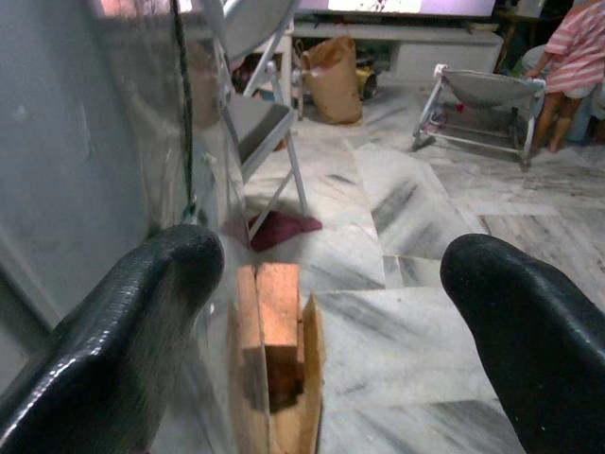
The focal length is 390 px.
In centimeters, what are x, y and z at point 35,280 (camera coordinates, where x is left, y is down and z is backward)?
(6.3, 1.2, -9.0)

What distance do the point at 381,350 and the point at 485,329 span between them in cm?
87.5

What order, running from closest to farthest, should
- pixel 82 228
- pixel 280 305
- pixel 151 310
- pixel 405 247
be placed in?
pixel 151 310
pixel 82 228
pixel 280 305
pixel 405 247

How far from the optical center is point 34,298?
0.294 feet

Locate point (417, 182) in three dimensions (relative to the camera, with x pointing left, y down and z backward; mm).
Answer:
(-428, -170, -1447)

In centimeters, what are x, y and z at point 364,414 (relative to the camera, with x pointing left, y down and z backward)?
(-12.6, 39.1, -79.8)

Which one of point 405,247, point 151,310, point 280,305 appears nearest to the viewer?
point 151,310

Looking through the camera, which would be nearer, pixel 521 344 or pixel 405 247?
pixel 521 344

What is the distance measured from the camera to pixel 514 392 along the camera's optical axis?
0.248 ft

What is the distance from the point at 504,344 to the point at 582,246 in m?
1.426

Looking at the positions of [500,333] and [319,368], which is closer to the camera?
[500,333]

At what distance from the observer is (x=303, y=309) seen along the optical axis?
0.944 meters

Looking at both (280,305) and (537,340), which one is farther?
(280,305)

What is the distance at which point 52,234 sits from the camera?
88 mm

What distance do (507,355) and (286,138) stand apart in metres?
1.056

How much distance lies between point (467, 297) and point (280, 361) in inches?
27.06

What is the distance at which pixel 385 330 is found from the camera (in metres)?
0.946

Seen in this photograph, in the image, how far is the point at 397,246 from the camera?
117.2 centimetres

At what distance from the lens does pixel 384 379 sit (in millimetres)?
855

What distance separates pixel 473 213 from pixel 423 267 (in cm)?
35.2

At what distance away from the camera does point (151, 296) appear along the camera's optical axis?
0.221 ft

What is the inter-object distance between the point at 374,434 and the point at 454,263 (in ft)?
2.614

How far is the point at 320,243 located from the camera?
1.165m
